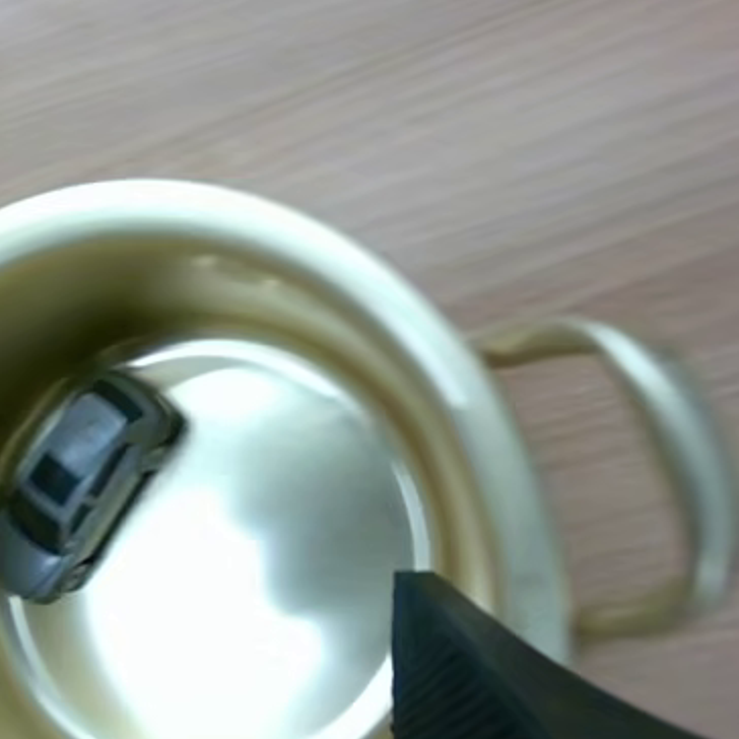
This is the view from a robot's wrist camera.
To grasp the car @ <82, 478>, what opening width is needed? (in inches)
About 1.2 in

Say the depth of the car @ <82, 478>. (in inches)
About 8.0 in

